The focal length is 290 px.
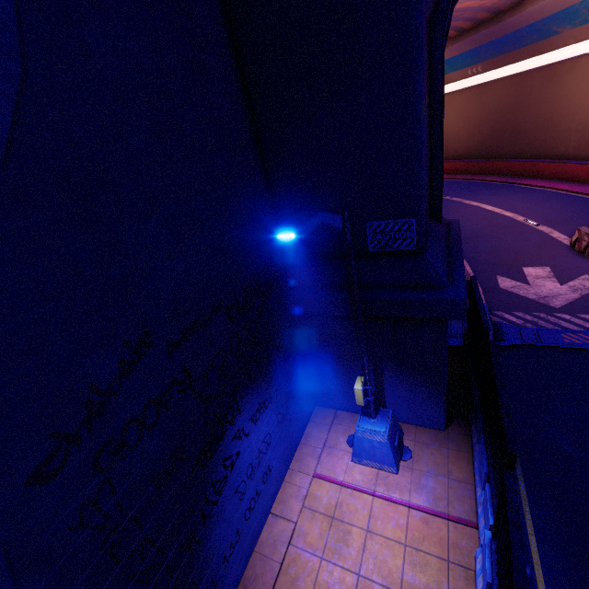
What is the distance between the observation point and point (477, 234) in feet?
56.4

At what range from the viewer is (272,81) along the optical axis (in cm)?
517

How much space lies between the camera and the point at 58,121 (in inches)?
111

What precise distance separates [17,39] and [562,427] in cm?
1079

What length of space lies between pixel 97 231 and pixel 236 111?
345 centimetres

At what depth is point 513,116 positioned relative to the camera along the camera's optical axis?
81.8 ft

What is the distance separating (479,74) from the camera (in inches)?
1030

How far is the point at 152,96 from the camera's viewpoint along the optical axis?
373cm

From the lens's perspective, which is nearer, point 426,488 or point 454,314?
point 454,314

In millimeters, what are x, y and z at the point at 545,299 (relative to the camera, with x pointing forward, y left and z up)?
(10867, -9254, -187)

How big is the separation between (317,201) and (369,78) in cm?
212

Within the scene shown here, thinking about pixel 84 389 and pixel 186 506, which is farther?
pixel 186 506

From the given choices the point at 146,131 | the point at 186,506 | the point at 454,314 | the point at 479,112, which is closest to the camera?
the point at 146,131

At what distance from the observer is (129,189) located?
3475 millimetres

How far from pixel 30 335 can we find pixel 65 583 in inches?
99.6

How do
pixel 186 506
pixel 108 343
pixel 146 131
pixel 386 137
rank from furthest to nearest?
1. pixel 386 137
2. pixel 186 506
3. pixel 146 131
4. pixel 108 343

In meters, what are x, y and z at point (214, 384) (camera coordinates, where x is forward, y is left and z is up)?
(4.82, 1.30, -1.47)

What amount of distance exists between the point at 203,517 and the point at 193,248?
13.8 ft

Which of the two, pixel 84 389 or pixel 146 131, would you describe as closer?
pixel 84 389

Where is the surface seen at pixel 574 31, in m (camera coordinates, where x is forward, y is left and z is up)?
(18.73, -17.83, 16.71)

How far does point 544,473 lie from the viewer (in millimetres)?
6109

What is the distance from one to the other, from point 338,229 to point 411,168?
2.16m

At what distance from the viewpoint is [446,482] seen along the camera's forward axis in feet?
20.3
